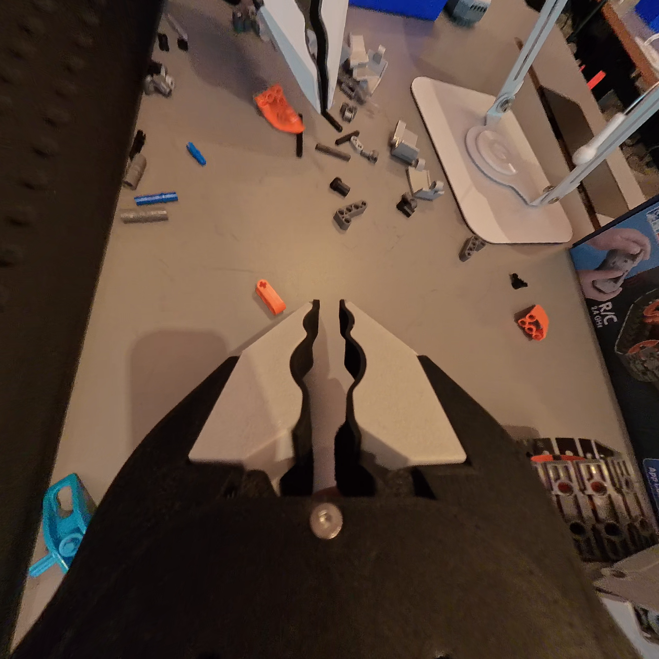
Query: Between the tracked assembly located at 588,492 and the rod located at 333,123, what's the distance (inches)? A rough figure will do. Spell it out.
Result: eleven inches
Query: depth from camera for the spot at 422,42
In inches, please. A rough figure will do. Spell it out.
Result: fourteen inches
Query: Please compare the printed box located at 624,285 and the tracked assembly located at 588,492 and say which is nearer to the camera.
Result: the tracked assembly
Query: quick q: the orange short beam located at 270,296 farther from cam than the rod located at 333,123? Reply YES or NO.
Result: NO
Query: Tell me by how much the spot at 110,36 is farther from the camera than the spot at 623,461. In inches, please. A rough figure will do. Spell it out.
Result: two inches
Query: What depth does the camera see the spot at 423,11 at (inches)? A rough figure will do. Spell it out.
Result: fifteen inches
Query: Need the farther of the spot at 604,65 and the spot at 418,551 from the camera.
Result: the spot at 604,65
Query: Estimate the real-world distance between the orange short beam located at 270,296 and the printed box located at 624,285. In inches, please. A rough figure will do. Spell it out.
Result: thirteen inches
